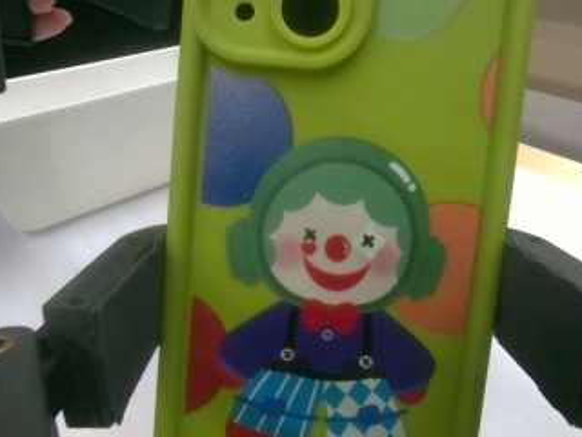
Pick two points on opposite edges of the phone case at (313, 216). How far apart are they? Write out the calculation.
Real size: about 6.6 cm
Endpoints: (169, 207), (505, 228)
Size in the image = sqrt((505 - 169)^2 + (228 - 207)^2) = 337 px
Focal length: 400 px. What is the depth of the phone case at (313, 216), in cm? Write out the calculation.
Depth = focal length * real size / size in the image = 400 * 6.6 / 337 = 7.8 cm
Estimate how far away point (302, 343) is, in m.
0.08
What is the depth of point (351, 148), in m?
0.08
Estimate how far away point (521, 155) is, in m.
0.43
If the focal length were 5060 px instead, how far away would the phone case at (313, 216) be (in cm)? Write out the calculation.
Depth = focal length * real size / size in the image = 5060 * 6.6 / 337 = 99.1 cm
